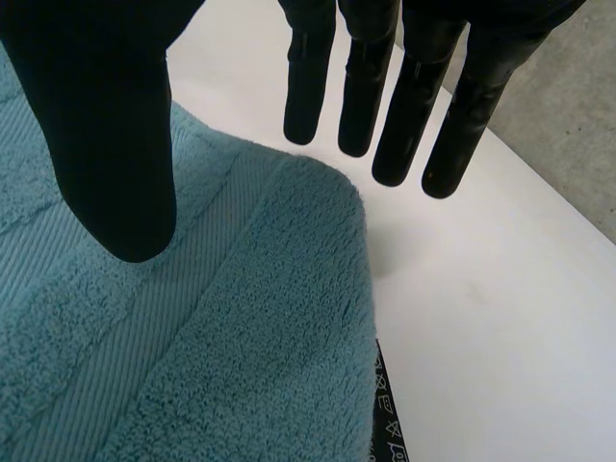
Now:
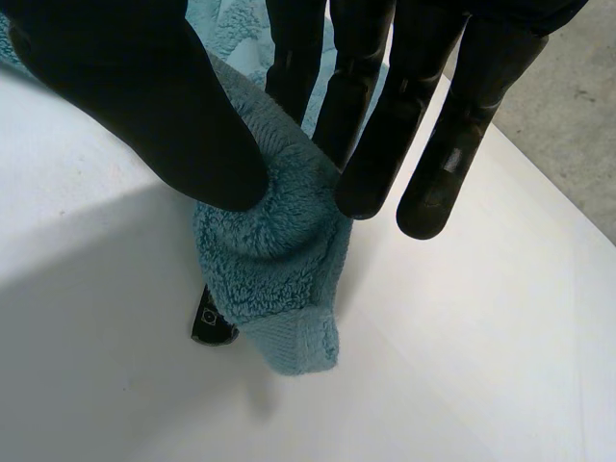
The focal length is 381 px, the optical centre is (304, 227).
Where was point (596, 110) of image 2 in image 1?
out of view
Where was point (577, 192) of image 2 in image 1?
out of view
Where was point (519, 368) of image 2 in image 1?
out of view
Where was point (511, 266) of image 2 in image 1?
out of view
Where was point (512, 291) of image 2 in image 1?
out of view
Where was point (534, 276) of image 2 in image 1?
out of view
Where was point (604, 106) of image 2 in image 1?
out of view
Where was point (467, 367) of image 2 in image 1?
out of view
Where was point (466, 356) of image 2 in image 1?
out of view
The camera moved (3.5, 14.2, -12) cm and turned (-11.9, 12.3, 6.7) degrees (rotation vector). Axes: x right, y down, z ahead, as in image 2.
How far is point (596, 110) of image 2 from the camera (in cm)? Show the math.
Same point in image 1: out of view, so can't triangulate
Depth by eye ≈ 53.0 cm
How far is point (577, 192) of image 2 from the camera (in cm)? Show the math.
Same point in image 1: out of view, so can't triangulate
Depth by eye ≈ 57.9 cm
